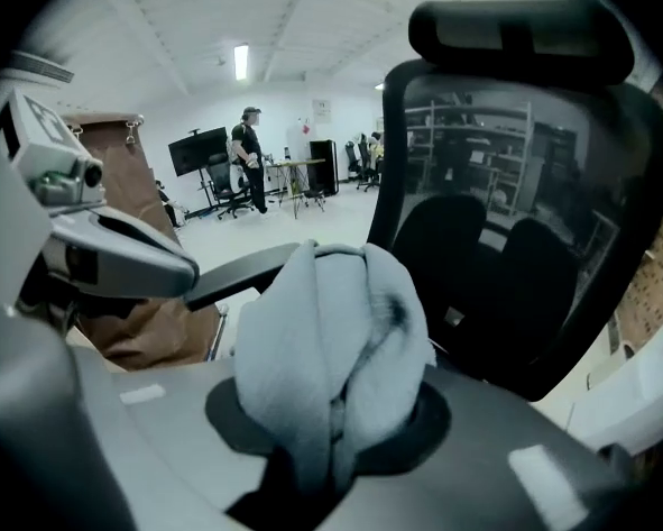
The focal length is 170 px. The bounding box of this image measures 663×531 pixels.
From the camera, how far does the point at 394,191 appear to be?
28.6cm

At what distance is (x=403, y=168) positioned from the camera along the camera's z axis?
0.27 meters

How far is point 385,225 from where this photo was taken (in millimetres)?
312

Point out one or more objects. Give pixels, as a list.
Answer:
- grey garment (329, 326)

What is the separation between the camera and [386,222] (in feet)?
1.02
